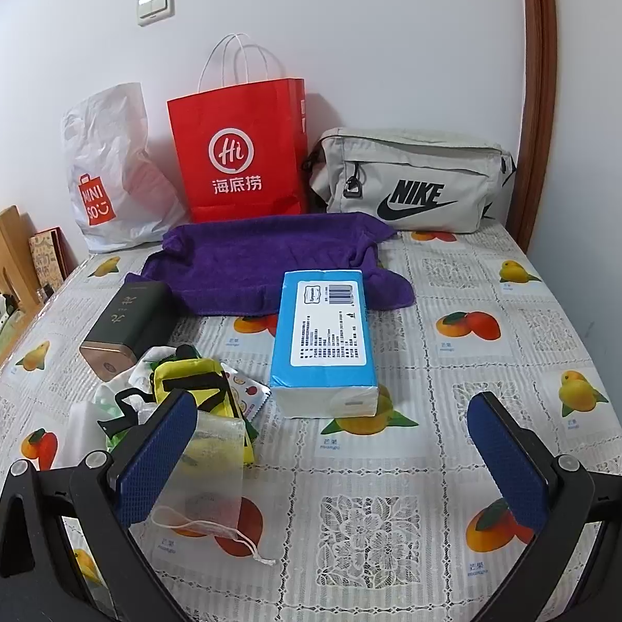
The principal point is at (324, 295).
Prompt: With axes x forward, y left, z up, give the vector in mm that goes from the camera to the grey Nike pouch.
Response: 502, -163, 204

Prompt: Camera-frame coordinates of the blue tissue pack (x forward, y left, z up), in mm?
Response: 266, 10, -51

